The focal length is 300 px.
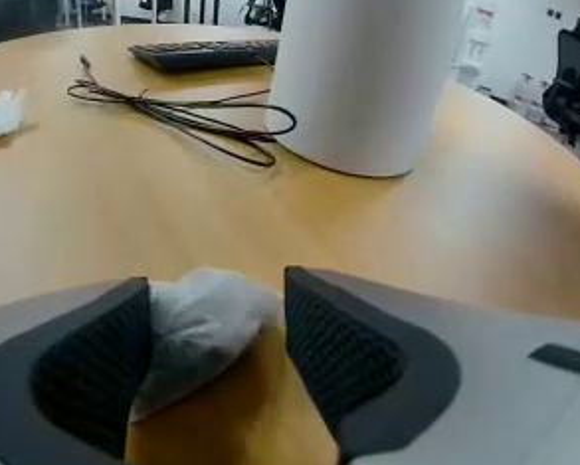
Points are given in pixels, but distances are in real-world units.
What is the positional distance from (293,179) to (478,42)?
13.240 ft

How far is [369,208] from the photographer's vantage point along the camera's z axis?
0.204 m

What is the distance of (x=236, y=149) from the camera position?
0.224 meters

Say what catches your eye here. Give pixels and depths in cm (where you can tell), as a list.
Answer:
- white tea bag [194,329]
- white cylinder [377,6]: 15.3 cm

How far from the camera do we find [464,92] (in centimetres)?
52.6

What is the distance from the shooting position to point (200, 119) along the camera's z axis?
24.5 centimetres

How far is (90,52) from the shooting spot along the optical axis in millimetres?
343

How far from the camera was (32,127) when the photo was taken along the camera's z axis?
18.0 centimetres

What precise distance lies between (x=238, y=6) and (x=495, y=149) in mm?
4385

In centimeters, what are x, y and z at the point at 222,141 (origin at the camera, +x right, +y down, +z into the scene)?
(-5.3, -7.1, 22.7)

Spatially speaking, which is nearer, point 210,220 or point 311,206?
point 210,220

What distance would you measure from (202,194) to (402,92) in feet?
0.496

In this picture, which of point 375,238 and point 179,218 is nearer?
point 179,218

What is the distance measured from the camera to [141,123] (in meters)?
0.220

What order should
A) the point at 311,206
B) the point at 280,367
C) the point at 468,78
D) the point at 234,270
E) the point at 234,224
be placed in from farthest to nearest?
the point at 468,78
the point at 311,206
the point at 234,224
the point at 234,270
the point at 280,367

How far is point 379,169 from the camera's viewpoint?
22.8cm

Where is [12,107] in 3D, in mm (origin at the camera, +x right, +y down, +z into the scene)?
(-235, -91, 171)

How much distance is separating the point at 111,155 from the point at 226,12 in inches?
178.28
